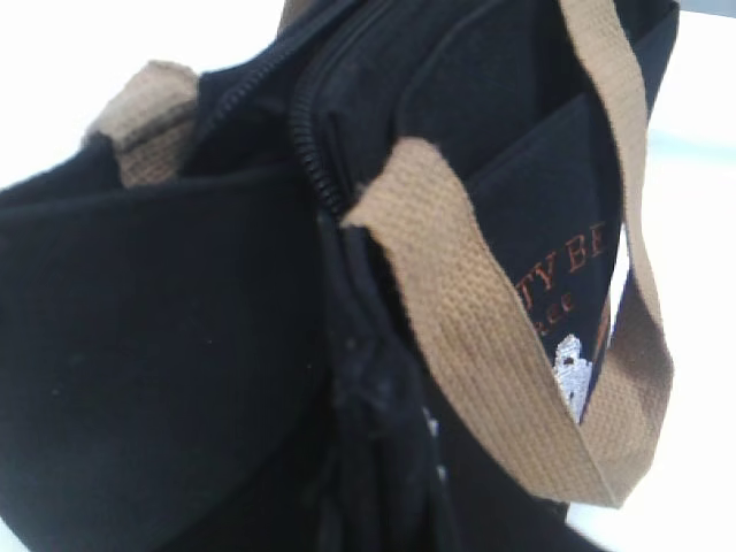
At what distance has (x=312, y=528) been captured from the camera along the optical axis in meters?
0.065

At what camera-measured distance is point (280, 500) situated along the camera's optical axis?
7.1 centimetres

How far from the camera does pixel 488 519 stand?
68 millimetres

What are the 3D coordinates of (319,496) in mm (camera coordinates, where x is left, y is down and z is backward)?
(7, 30, -73)

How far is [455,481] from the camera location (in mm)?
77

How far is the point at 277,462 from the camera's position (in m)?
0.081

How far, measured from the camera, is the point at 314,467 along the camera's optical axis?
0.261 ft

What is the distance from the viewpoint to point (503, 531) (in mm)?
65

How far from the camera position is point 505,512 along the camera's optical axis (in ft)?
0.229

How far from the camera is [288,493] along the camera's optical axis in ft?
0.239
